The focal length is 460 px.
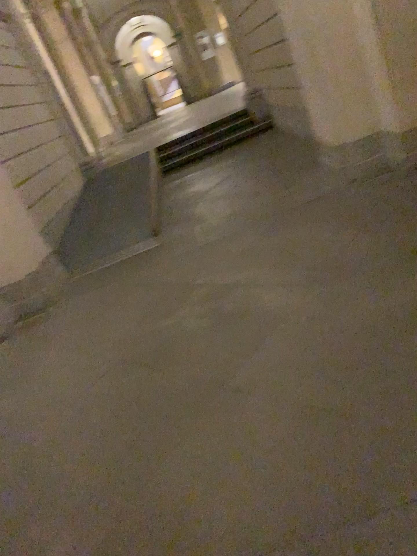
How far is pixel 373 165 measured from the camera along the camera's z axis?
364 cm

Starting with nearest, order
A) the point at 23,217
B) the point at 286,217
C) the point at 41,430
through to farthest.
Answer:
the point at 41,430, the point at 286,217, the point at 23,217

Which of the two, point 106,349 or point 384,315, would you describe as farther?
point 106,349

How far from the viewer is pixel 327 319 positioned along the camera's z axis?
7.27 feet

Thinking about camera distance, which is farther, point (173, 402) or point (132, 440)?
point (173, 402)

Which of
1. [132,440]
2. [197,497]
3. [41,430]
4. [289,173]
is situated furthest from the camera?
[289,173]

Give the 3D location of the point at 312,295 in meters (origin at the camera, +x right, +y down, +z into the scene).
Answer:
(0.56, 0.12, 2.46)

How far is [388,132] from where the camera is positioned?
11.1 ft

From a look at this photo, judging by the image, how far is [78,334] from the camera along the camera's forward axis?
3211 millimetres

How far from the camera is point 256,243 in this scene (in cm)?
345

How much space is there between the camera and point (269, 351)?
2164 mm

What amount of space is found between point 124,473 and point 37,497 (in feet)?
1.29

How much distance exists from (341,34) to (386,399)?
107 inches

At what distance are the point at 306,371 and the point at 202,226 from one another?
2.60 m

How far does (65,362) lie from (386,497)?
6.95 feet

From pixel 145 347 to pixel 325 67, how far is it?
246 cm

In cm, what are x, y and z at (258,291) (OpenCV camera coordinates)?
(31, 11, 276)

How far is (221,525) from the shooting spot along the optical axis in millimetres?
1443

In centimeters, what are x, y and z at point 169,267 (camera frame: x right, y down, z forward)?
(-31, -4, 374)

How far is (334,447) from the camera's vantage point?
155 cm

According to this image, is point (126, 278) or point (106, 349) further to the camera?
point (126, 278)

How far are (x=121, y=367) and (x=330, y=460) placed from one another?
138 cm

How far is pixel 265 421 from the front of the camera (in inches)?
69.8
